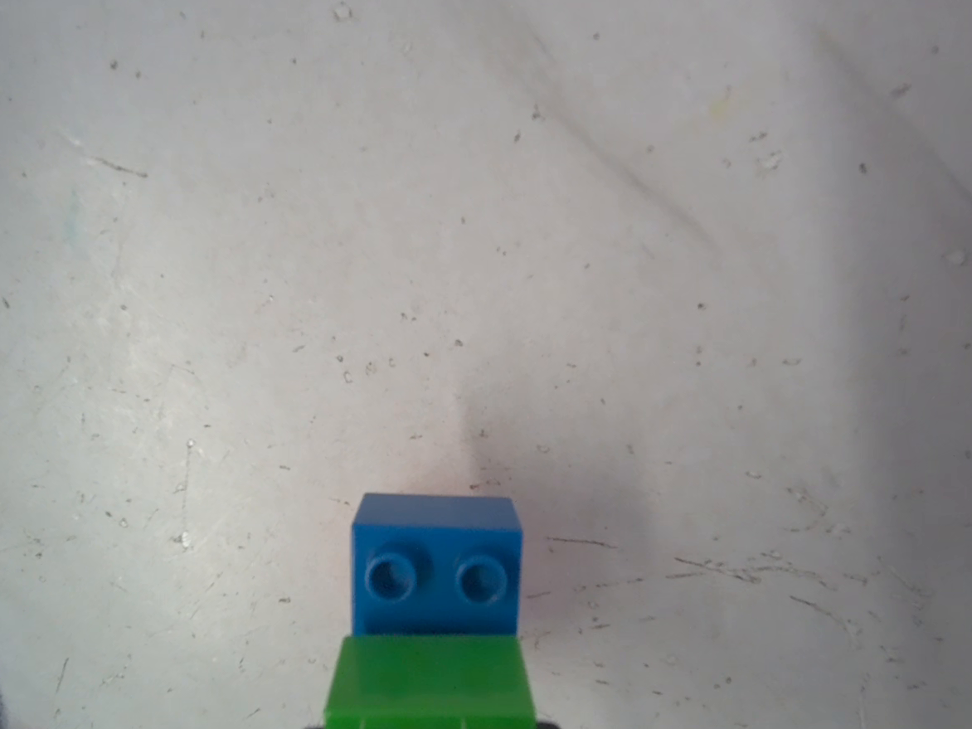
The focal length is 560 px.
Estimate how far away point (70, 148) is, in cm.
14.5
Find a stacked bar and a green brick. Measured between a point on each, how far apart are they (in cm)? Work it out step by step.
Stacked bar: at (434, 559), depth ≈ 10.2 cm
Green brick: at (430, 704), depth ≈ 8.4 cm
Offset across the image ≈ 1.7 cm
Depth offset = 10.2 − 8.4 = 1.8 cm
Straight-line distance = √(offset across the image² + depth offset²) = √(1.7² + 1.8²) = 2.5 cm
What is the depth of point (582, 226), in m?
0.145
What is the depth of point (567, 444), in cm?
15.6
